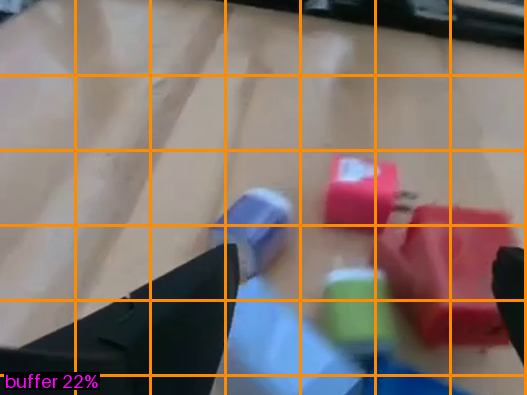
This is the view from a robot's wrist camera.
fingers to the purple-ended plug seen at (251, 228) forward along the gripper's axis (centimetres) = 9.0
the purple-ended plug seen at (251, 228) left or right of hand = left
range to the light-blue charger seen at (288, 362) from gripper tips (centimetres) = 5.8
